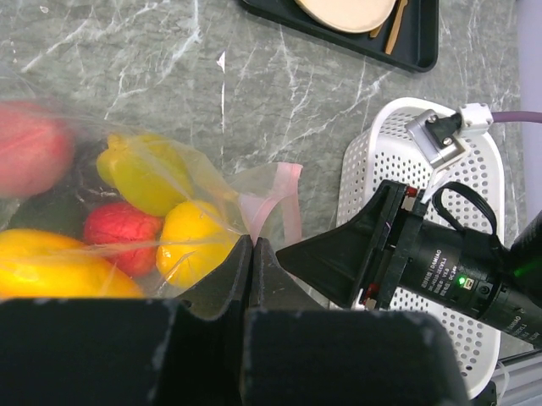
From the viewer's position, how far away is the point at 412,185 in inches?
19.49

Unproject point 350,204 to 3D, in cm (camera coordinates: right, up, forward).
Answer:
(9.6, 0.1, 39.7)

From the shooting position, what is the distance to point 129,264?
264 millimetres

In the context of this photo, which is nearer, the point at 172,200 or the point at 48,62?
the point at 172,200

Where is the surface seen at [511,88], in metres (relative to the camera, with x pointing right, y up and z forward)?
(0.463, 0.225, 0.629)

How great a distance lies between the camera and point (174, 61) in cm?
36.3

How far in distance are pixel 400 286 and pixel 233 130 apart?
24.7 centimetres

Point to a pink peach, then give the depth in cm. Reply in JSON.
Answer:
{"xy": [30, 148], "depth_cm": 28.6}

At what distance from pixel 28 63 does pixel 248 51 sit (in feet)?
0.75

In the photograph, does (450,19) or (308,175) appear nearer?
(308,175)

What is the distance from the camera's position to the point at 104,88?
1.089ft

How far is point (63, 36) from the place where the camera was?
0.32 meters

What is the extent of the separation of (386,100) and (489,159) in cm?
16.3

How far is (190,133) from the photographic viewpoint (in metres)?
0.36

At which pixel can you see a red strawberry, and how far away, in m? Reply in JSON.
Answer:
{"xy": [118, 233], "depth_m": 0.269}

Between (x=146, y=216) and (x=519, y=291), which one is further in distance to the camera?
(x=146, y=216)

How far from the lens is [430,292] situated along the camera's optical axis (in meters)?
0.23

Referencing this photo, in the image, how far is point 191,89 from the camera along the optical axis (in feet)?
1.21

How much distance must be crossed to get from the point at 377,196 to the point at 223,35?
279 mm
